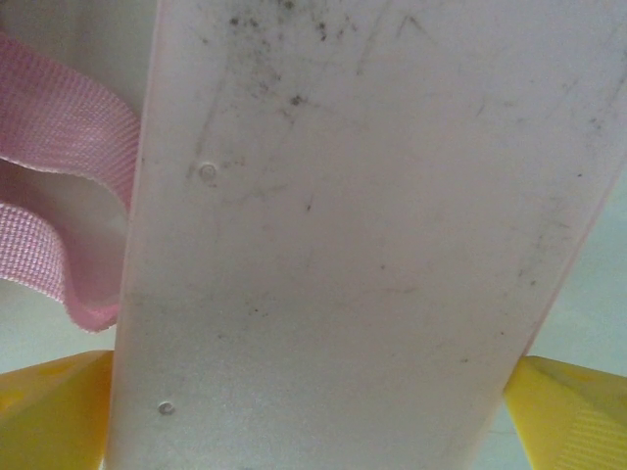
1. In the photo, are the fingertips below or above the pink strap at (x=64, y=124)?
Below
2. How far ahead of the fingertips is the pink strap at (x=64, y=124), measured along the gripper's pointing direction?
2.4 cm
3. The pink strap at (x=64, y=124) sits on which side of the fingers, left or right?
Left
